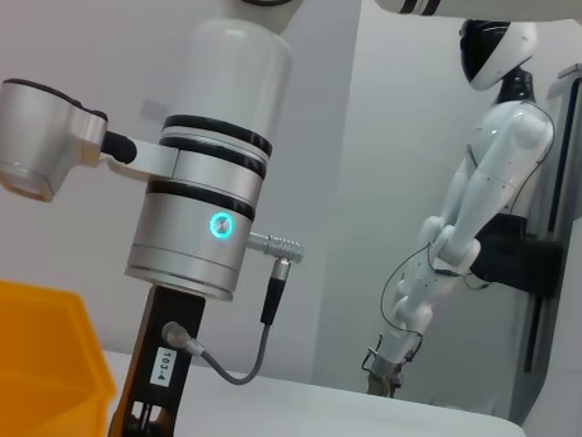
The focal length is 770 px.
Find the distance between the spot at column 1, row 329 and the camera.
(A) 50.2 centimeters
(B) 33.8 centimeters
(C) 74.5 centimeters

A

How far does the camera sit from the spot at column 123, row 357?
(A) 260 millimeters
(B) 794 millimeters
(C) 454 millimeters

B

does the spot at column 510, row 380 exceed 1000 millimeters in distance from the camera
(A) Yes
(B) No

A

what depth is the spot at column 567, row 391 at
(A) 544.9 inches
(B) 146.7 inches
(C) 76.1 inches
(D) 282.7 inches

C

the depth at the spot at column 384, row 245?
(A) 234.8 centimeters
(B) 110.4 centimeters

A

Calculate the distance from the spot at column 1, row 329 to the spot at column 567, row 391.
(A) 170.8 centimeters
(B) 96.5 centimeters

A

